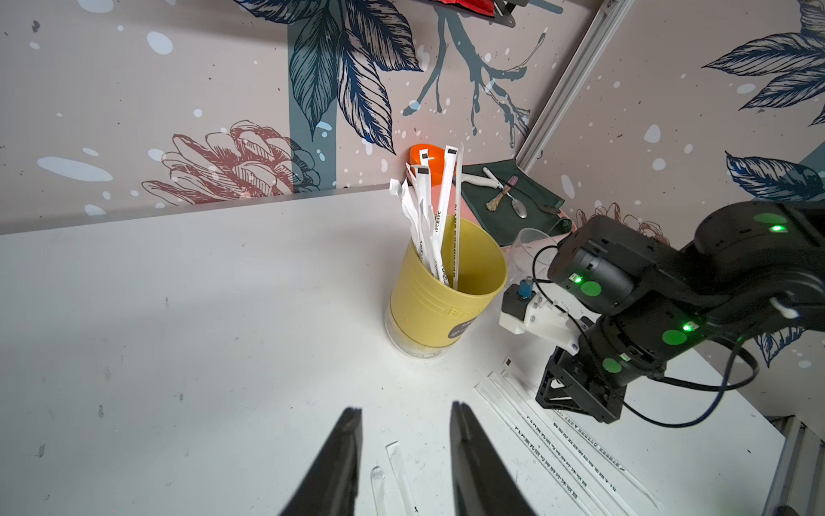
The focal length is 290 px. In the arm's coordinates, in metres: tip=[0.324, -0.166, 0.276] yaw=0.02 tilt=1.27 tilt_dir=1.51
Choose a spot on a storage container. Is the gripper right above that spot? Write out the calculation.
Storage container: at (439, 308)
Where the gripper would land: (334, 512)
Error right in the picture: about 0.073 m
Error up in the picture: about 0.148 m
Picture right, in the arm's axes = (cos(yaw), sin(yaw)) = (cos(0.02), sin(0.02)) = (1.000, 0.020)
Picture up, in the arm's axes = (-sin(yaw), cos(yaw)) = (-0.020, 1.000)
Move = error right * picture right + error up * picture up = 0.073 * (1.000, 0.020) + 0.148 * (-0.020, 1.000) = (0.070, 0.149) m
Goal = tip + move = (0.324, -0.166) + (0.070, 0.149) = (0.394, -0.017) m
Length of the move = sqrt(0.070^2 + 0.149^2) = 0.165 m
Lined up (within 0.02 m)? 0.165 >= 0.02, so no
